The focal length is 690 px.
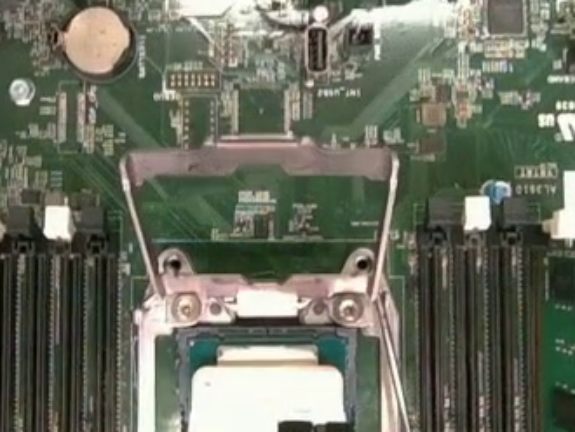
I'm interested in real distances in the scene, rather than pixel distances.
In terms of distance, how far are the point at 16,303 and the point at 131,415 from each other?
0.154ft

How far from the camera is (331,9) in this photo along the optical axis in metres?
0.205

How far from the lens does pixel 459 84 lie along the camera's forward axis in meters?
0.206

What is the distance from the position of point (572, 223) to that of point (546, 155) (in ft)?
0.097

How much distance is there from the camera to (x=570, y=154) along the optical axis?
206mm

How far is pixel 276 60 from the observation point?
0.206 m

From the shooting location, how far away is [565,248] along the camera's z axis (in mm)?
186

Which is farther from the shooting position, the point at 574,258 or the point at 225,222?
the point at 225,222

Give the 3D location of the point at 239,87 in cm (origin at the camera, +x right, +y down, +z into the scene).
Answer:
(-1.4, -3.8, 20.6)

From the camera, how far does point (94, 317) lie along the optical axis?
0.203m

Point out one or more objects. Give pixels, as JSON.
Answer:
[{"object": "cpu cover", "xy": [255, 164]}]

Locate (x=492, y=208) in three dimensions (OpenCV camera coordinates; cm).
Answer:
(5.8, -0.2, 19.6)

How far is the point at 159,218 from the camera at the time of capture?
0.205 metres

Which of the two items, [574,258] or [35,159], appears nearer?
[574,258]

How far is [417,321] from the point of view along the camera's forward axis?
20.3cm

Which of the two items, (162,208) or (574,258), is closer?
(574,258)

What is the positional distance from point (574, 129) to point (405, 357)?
84 millimetres
